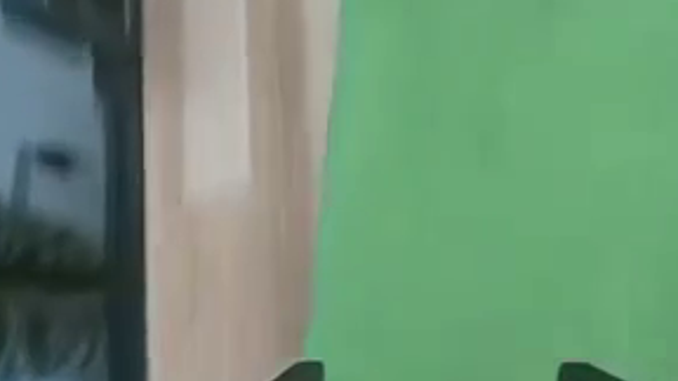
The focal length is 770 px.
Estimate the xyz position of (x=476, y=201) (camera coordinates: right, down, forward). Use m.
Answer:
(0.047, 0.004, 0.259)

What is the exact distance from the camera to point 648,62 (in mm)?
242

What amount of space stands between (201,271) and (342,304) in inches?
2.57

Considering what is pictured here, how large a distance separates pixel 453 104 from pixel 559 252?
0.212ft

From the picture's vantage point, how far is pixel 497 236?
253 mm

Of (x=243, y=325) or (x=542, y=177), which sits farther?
(x=243, y=325)

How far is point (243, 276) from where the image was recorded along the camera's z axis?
11.72 inches

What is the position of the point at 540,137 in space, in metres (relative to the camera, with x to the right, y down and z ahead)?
(0.067, -0.017, 0.253)

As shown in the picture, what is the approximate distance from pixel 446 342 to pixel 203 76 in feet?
0.498

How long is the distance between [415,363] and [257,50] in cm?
14.1

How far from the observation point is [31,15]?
11.78 inches

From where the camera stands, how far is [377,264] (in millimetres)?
272

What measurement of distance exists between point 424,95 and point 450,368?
9.7 cm

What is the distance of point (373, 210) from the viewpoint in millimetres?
277

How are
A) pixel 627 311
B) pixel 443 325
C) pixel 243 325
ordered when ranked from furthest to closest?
1. pixel 243 325
2. pixel 443 325
3. pixel 627 311

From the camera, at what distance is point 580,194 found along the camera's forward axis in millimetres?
244

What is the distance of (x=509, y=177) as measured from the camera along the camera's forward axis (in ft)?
0.839

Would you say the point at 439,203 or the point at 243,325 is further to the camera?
the point at 243,325

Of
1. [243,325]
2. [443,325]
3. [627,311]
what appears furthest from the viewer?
[243,325]

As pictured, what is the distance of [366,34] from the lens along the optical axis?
292 millimetres

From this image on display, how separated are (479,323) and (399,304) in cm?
3.0

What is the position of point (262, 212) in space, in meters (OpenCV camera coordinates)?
(-0.029, 0.009, 0.299)

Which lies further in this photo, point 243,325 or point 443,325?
point 243,325
